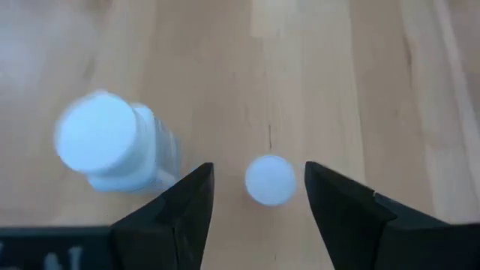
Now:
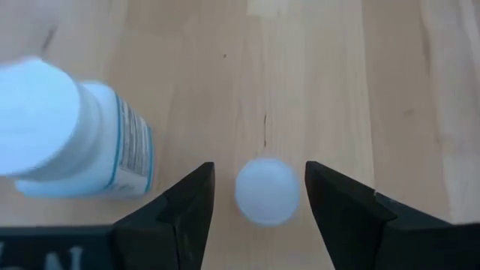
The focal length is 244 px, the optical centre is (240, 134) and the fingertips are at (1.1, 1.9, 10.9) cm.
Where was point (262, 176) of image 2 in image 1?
[267, 170]
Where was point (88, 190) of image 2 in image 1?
[138, 185]
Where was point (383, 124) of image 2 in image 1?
[371, 125]
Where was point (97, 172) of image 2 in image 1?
[144, 172]
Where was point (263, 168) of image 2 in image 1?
[268, 163]
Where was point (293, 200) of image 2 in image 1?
[291, 188]
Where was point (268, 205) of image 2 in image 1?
[271, 192]
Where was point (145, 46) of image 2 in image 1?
[169, 68]
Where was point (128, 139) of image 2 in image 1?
[163, 148]
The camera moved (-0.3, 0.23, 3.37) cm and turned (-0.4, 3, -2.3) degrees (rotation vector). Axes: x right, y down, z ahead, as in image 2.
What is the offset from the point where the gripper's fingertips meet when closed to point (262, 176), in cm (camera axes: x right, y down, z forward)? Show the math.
Same point in image 1: (267, 170)
Lens distortion: small
Corrected for the turn = (267, 170) rotated by (0.4, -3, 2.3) degrees = (253, 169)
Parallax in x = 253 − 262 = -9 px, too small to triangulate
Depth ≈ 9.6 cm
Right of the camera = (x − centre x) × depth / focal length = (262 − 240) × 9.6 / 244 = 0.9 cm
Down from the camera = (y − centre y) × depth / focal length = (176 − 134) × 9.6 / 244 = 1.7 cm
Offset = (right, down, depth) − fingertips = (0.9, 1.7, 9.6) − (1.1, 1.9, 10.9) = (-0.2, -0.2, -1.3) cm
If I closed now, would that point be between the fingertips? yes
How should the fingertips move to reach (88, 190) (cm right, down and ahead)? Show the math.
Same point in image 1: (138, 185)
Lens distortion: small
Corrected for the turn = (138, 185) rotated by (0.4, -3, 2.3) degrees = (121, 180)
Parallax in x = 121 − 88 = 33 px
Pixels from centre = 121 − 240 = -119 px
Depth = (focal length × move right − pixels from centre × move ahead) / parallax = (244 × (-0.3) − (-119) × 3.37) / 33 = (-73.2 − (-401.03)) / 33 = 327.83 / 33 = 9.9 cm
Right of the camera = (x − centre x) × depth / focal length = (88 − 240) × 9.9 / 244 = -6.2 cm
Down from the camera = (y − centre y) × depth / focal length = (190 − 134) × 9.9 / 244 = 2.3 cm
Offset = (right, down, depth) − fingertips = (-6.2, 2.3, 9.9) − (1.1, 1.9, 10.9) = (-7.3, 0.4, -1.0) cm
If I closed now, would that point be between the fingertips? no
